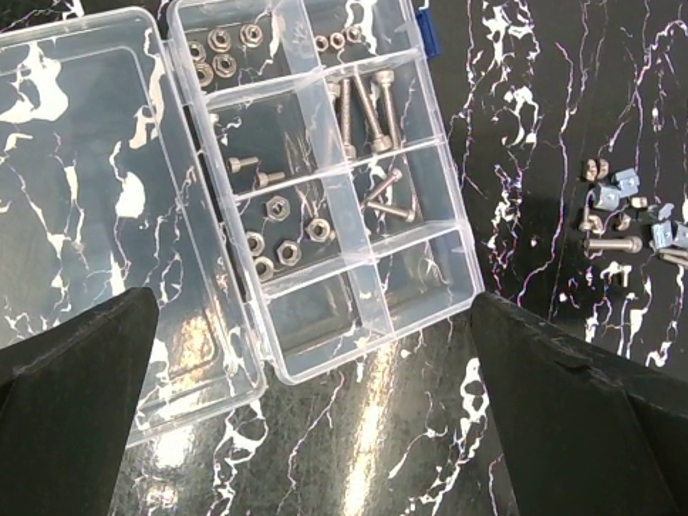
### How far into the scene is point column 39, row 95, counting from the camera? No need to be exact.
26 cm

### Is point column 162, row 188 at less than 60 cm from the camera? (Y/N)
Y

### camera to point column 668, row 336 distance pls
No need to be exact.
46 cm

### Does point column 87, row 472 or point column 266, row 272 sit farther from the camera?
point column 266, row 272

